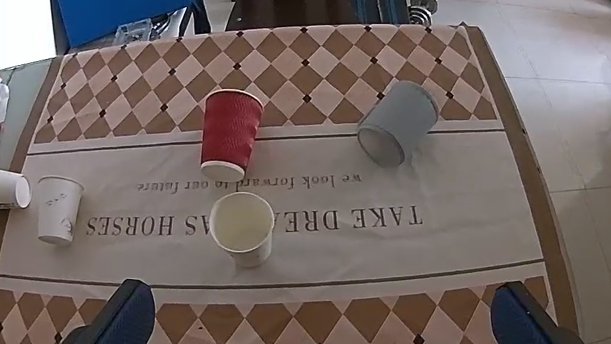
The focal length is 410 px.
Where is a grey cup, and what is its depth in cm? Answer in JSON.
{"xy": [396, 125], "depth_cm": 54.0}
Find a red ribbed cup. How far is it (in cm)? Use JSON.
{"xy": [230, 135], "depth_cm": 54.4}
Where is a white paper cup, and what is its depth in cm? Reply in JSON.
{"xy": [58, 209], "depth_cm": 49.3}
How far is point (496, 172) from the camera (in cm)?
59.3
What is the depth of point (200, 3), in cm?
137.5
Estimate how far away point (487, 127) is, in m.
0.638
